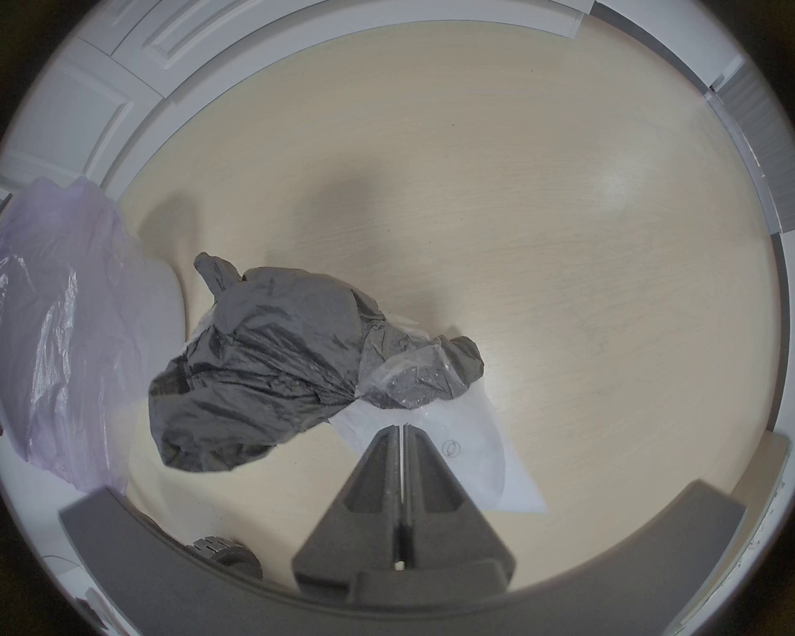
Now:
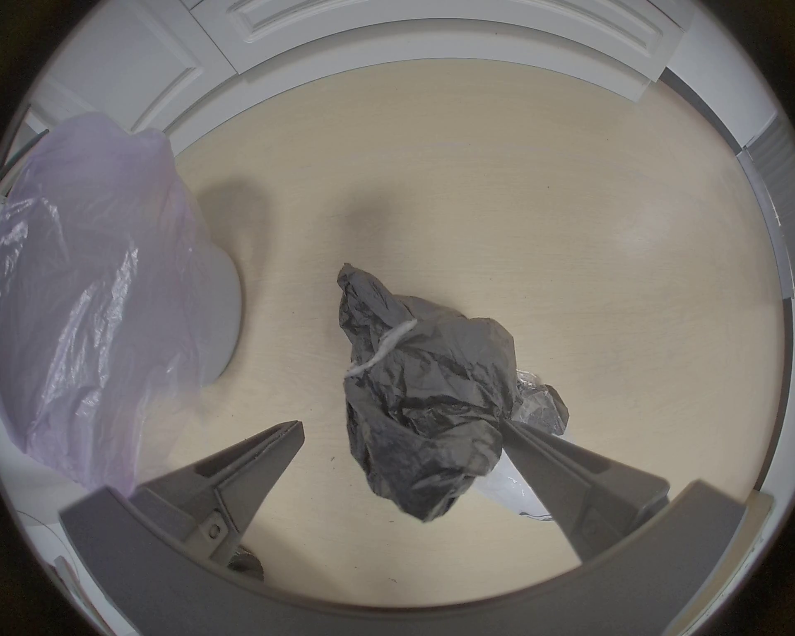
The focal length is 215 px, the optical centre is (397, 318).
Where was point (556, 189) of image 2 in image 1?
[460, 125]
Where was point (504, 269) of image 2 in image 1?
[400, 217]
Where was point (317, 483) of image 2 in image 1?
[266, 464]
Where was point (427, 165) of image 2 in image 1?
[321, 136]
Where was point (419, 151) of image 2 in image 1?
[315, 126]
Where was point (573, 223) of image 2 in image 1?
[482, 154]
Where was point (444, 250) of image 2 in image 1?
[336, 212]
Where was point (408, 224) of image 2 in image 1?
[303, 196]
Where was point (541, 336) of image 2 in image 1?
[452, 281]
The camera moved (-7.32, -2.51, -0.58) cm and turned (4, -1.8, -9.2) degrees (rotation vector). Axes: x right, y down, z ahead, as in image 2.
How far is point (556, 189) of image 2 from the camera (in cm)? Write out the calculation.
Match in image 1: (460, 125)
Lens distortion: too large to triangulate
Depth ~ 17.1 cm
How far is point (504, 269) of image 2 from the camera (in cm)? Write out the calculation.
Match in image 1: (400, 217)
Lens distortion: too large to triangulate
Depth ~ 17.1 cm
